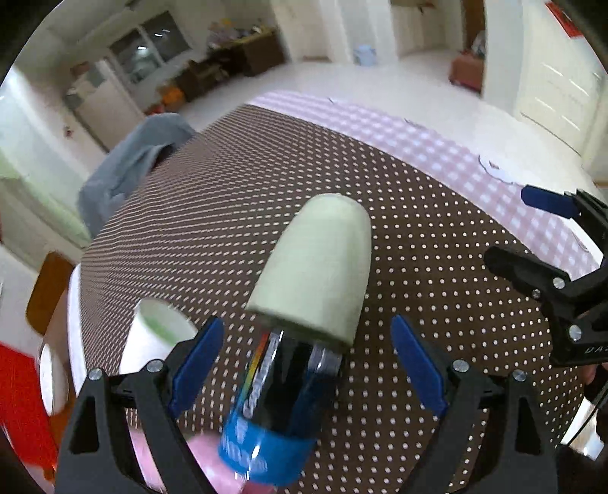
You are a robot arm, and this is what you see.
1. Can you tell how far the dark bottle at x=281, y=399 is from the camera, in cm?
11.7 cm or so.
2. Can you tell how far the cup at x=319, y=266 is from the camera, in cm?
14.4 cm or so.
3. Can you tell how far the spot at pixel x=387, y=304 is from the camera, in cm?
18.5 cm or so.
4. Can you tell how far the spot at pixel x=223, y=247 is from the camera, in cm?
26.1 cm or so.
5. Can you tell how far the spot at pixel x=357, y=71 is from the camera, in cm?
202.7 cm or so.
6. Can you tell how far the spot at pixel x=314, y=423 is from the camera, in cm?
12.0 cm or so.
